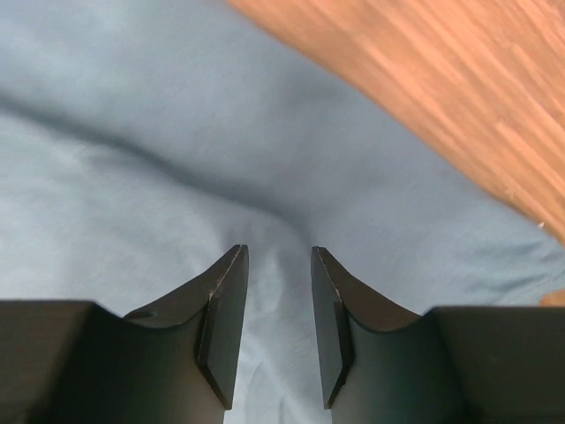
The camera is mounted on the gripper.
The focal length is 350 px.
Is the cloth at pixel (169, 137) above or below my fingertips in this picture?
Above.
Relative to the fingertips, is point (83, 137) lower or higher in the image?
Higher.
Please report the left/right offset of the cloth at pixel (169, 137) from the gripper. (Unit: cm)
5.5 centimetres left.
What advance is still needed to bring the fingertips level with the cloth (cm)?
Roughly 5.8 centimetres.
